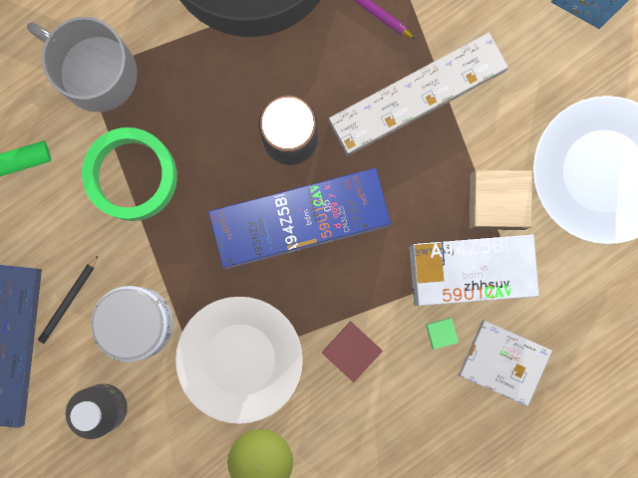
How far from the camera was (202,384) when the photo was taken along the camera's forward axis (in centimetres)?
168.9

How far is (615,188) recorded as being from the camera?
67.12 inches

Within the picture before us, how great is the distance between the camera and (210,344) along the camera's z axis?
1697mm

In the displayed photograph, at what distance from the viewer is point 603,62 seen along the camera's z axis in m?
1.715

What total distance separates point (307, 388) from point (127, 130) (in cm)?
35.0

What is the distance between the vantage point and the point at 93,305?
170.3 centimetres

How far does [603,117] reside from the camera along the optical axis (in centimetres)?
170.2

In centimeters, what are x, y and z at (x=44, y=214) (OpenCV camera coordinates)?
(-30.9, -2.7, 170.7)

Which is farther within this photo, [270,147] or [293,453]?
[293,453]

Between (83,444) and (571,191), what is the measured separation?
2.021 ft

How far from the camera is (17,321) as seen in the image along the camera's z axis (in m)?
1.666

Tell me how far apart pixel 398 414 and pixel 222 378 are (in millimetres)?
200

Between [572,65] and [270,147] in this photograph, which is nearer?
[270,147]

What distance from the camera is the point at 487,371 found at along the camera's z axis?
1.674 meters

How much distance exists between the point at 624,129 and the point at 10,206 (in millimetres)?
696

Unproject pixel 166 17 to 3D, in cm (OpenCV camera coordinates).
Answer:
(-17.2, -25.1, 171.7)

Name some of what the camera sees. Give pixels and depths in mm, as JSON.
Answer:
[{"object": "plate", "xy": [238, 359], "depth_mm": 1696}]
